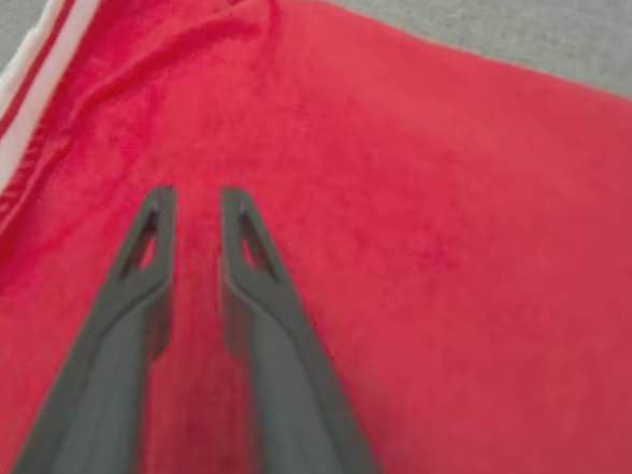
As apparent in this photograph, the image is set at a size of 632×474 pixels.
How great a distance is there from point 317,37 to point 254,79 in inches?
0.85

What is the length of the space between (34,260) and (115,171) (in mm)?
31

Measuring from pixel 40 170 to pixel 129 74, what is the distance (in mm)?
37

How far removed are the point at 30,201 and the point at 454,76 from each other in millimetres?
117

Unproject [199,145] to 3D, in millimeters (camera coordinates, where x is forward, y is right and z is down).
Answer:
(135, -31, -24)

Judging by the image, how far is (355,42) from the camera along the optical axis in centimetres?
14.5

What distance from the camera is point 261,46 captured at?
5.66 inches

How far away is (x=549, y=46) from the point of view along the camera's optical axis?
0.576 feet

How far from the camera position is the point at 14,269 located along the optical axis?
0.13m

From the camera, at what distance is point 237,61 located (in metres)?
0.14

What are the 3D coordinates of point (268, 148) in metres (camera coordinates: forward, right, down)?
(0.132, -0.012, -0.022)

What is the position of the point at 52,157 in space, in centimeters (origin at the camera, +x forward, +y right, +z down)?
(13.5, -7.3, -2.2)

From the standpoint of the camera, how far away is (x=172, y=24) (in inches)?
5.65

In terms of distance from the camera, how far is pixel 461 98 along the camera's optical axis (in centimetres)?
13.7

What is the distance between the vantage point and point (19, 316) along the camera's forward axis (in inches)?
4.64

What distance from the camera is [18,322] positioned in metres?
0.12
